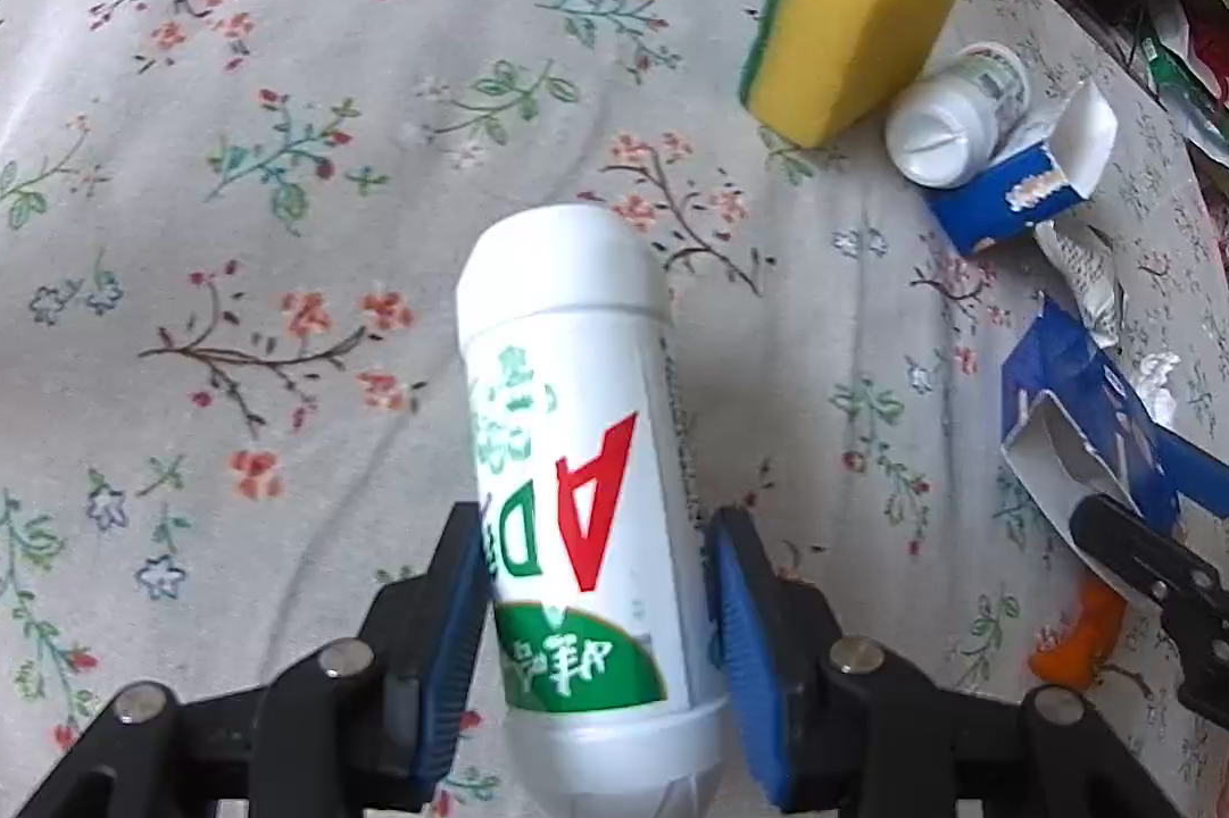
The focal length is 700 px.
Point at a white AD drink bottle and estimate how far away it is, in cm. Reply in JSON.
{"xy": [613, 681], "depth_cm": 8.9}
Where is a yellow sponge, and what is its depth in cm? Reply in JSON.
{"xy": [860, 3], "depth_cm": 15.5}
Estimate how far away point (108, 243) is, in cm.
12.8
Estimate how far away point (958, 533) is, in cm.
18.8
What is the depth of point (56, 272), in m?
0.12
